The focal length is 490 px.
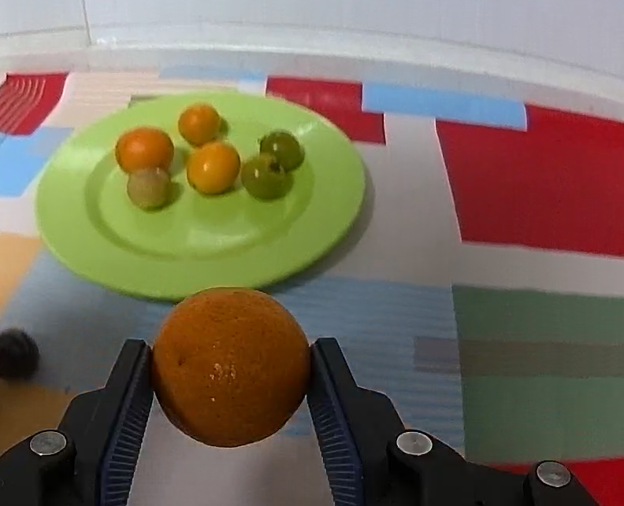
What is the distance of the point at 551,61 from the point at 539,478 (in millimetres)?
442

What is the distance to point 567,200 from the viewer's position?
34.4cm

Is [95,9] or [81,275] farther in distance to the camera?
[95,9]

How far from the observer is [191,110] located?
343mm

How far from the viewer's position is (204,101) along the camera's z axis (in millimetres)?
379

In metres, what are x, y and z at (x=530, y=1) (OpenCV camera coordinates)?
(0.207, -0.217, 0.364)

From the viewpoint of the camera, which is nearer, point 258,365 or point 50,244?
point 258,365

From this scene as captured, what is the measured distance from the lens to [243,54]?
414 millimetres

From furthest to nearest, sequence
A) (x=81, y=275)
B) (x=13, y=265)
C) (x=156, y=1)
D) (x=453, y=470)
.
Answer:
(x=156, y=1) → (x=13, y=265) → (x=81, y=275) → (x=453, y=470)

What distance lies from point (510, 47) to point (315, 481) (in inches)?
15.65

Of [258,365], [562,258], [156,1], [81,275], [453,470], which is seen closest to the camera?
[453,470]

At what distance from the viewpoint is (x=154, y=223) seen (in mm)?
292

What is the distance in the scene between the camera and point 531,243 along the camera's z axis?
12.11 inches

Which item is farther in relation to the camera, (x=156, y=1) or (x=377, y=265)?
(x=156, y=1)

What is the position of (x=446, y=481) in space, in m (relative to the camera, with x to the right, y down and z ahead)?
(0.023, 0.037, 0.071)

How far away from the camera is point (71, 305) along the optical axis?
24.7cm

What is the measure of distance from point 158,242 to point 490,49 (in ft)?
1.119

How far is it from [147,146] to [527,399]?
27.6 cm

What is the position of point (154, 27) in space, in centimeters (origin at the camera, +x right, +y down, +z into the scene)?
(-14.6, -21.7, 41.2)

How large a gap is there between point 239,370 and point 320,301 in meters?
0.164

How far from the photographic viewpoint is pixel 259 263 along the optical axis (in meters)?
0.261

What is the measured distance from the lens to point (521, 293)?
0.276 meters

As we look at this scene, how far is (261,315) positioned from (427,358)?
0.517 feet
